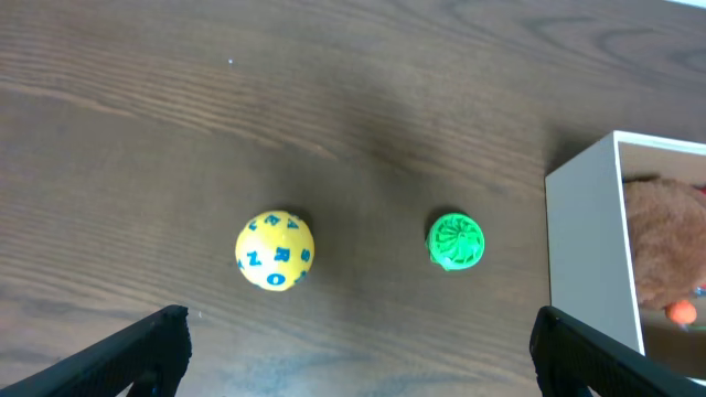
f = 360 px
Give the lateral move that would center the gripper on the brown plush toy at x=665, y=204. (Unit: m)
0.262 metres to the right, approximately.
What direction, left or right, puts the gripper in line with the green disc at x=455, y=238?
Right, that's it.
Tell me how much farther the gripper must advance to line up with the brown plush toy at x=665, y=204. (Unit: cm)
The brown plush toy at x=665, y=204 is 19.7 centimetres ahead.
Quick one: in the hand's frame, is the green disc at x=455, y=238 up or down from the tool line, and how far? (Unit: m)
It's 0.104 metres down.
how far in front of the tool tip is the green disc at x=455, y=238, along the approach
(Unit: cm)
Close to 20.7 centimetres.
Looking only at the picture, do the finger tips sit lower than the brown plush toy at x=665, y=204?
Yes.
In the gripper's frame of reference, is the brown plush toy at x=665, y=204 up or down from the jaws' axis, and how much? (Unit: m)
Move the gripper 0.063 metres down.
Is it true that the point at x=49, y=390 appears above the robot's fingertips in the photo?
No.
